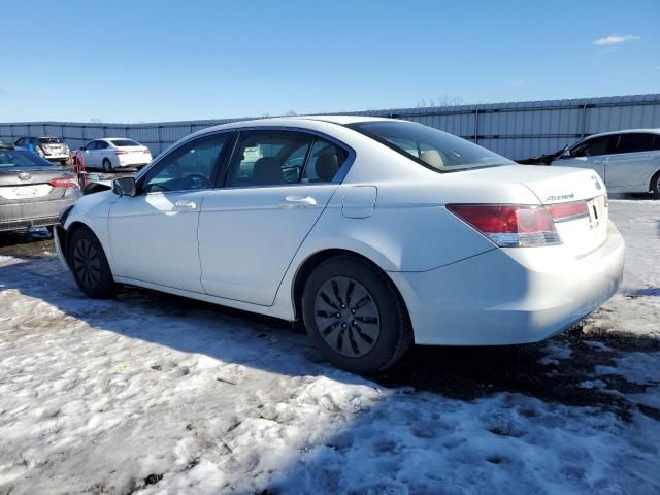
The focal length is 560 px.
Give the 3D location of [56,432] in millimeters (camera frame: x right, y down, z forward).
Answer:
(-1353, 915, 2744)

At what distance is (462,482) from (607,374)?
147 cm

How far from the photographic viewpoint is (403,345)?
3092 mm

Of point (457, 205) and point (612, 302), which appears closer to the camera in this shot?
point (457, 205)

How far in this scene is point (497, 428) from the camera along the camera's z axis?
265 cm

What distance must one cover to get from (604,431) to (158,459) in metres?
2.05

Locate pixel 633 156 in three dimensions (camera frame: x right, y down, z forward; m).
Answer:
(6.46, -1.94, 11.80)

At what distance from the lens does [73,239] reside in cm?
526

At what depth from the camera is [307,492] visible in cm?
221

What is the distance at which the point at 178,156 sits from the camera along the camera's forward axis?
4402mm

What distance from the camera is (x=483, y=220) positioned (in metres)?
2.76

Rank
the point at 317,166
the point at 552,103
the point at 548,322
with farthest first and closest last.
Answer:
the point at 552,103 > the point at 317,166 > the point at 548,322

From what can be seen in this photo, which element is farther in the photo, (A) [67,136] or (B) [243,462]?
(A) [67,136]

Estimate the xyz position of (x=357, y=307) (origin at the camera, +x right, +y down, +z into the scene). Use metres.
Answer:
(0.16, 0.35, 3.19)

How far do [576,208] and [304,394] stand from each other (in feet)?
5.91

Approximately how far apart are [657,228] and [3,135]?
144 ft

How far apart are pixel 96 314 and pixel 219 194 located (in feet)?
5.70

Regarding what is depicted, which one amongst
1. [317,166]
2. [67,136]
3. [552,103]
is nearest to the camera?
[317,166]

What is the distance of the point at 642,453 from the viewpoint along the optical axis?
2.40m

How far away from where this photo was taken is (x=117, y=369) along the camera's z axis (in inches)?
138

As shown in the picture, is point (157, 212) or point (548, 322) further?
point (157, 212)

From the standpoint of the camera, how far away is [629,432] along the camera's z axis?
2578 mm

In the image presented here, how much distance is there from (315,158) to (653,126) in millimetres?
16405
